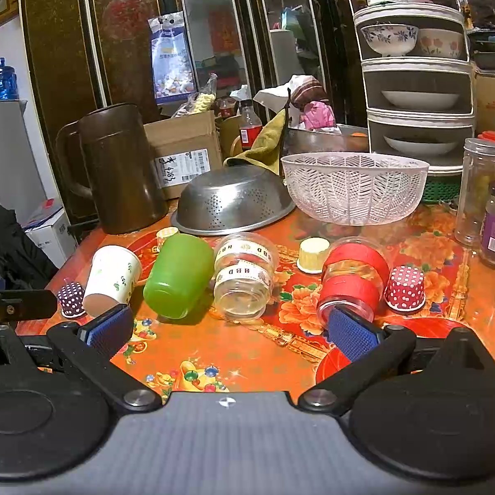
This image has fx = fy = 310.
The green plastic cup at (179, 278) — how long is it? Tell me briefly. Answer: My estimate is 101 mm.
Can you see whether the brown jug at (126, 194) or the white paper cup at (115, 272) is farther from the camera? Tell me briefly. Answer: My answer is the brown jug.
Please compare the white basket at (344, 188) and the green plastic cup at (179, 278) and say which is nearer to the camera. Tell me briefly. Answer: the green plastic cup
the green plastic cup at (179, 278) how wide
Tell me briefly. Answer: Best guess: 66 mm.
